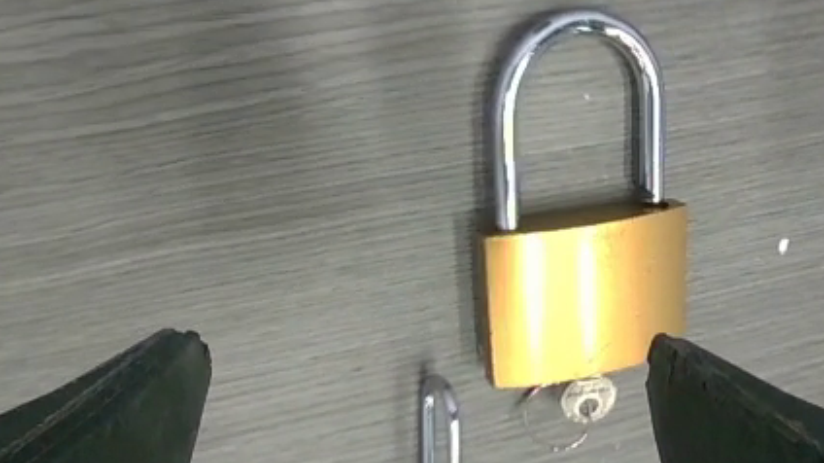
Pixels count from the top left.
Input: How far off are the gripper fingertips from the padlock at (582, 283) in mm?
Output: Roughly 90 millimetres
